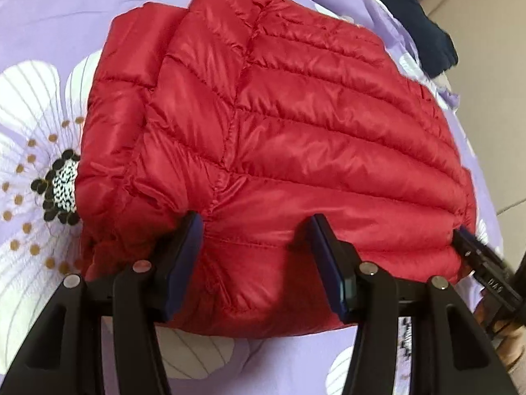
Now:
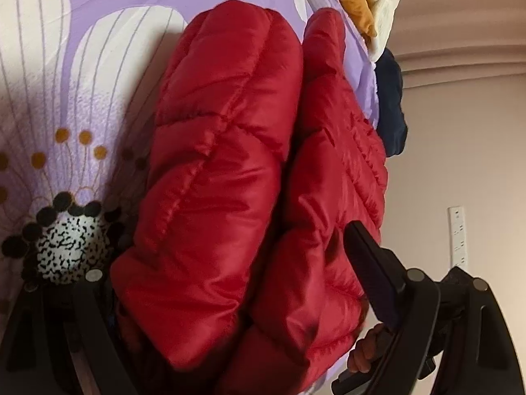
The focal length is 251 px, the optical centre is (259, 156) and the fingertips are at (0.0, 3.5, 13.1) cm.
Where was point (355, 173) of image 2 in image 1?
[297, 64]
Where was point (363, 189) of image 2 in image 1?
[326, 72]
